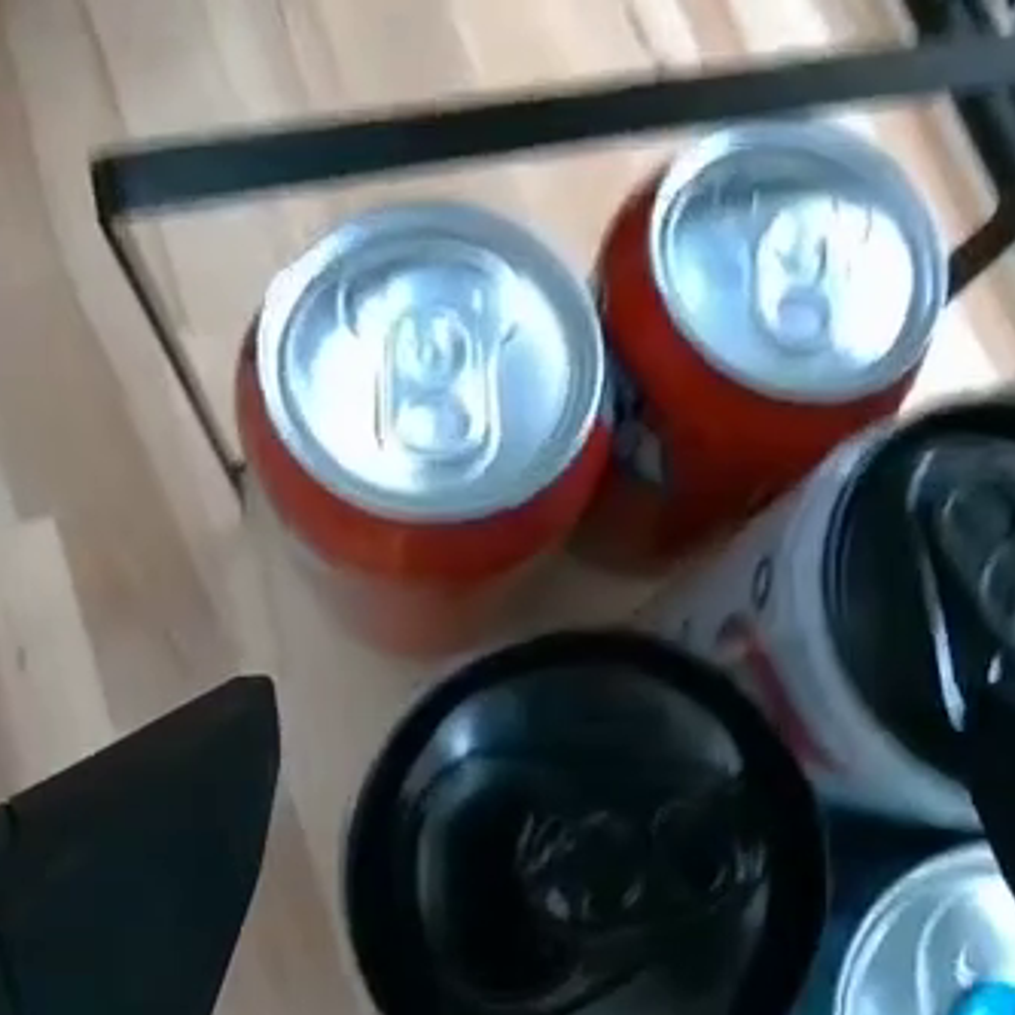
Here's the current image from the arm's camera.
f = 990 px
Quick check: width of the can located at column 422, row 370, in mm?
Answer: The breadth of the can located at column 422, row 370 is about 62 millimeters.
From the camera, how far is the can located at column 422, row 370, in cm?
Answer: From the lens, the can located at column 422, row 370 is about 15.6 centimeters away.
